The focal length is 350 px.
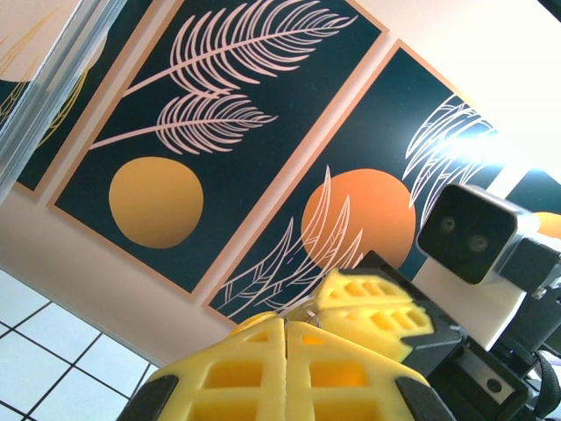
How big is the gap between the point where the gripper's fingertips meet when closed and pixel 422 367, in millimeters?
80

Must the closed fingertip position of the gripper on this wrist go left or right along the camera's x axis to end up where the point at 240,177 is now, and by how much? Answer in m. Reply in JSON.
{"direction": "left", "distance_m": 0.073}

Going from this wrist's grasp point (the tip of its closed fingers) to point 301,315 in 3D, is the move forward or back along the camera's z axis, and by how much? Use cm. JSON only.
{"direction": "forward", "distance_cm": 4.6}

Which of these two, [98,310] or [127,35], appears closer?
[127,35]

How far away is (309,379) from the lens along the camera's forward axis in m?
0.065

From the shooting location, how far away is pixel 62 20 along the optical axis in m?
0.548

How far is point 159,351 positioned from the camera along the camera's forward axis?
680 mm

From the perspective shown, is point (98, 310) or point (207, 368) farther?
point (98, 310)

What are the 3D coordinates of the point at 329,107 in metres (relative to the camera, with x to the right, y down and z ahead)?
(0.092, -0.193, 0.636)

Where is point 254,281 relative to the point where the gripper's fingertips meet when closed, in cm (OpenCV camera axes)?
(-5.0, 10.3, 60.0)

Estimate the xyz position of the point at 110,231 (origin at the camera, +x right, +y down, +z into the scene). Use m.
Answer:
(-0.323, 0.036, 0.663)

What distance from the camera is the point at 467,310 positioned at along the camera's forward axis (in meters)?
0.183

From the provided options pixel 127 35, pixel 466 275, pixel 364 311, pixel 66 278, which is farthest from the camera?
pixel 66 278

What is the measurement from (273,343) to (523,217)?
5.62 inches

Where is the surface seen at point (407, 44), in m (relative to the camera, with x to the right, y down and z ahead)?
(0.231, -0.302, 0.619)

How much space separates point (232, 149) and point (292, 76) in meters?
0.170

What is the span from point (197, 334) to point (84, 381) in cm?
23.0

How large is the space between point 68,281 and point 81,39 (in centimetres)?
43.7

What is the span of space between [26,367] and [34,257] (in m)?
0.257

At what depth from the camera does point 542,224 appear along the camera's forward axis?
0.692 meters

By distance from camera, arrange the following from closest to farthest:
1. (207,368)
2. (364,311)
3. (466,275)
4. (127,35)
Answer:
(207,368)
(364,311)
(466,275)
(127,35)

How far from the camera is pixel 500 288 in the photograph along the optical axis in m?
0.173

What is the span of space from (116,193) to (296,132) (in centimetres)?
35.8

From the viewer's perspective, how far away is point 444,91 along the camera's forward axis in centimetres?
63.7

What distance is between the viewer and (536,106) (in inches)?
25.45

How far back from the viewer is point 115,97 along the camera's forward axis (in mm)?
618

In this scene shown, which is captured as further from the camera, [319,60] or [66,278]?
[66,278]
